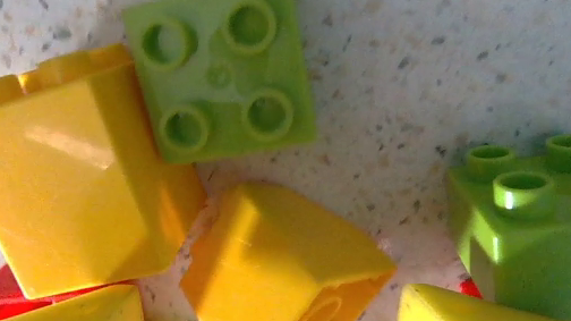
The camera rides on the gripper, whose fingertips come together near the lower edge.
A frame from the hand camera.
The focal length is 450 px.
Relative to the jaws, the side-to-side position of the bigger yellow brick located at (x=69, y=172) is 3.6 cm to the left.
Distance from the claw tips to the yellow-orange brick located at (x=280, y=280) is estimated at 1.1 cm.
